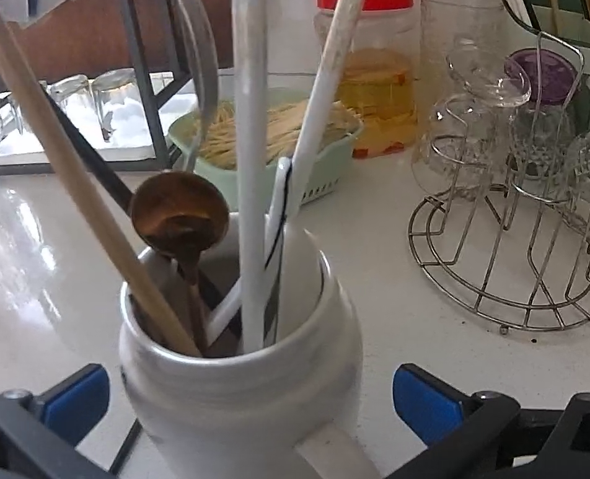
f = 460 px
Q: Tell me the distance from the viewpoint to the spot at <387, 338>. Reply in plain English.
A: About 10.7in.
Q: What depth would a depth sensor at the camera report for the spot at <193, 233>? Reply in plain English.
A: 5.3in from the camera.
Q: Tell me the distance from the viewpoint to the spot at <445, 316>. Reply in plain English.
A: The depth is 11.1in.
Q: How far is the spot at <384, 62> from me, looking through this camera? Reply in plain English.
A: The spot at <384, 62> sits about 15.8in away.
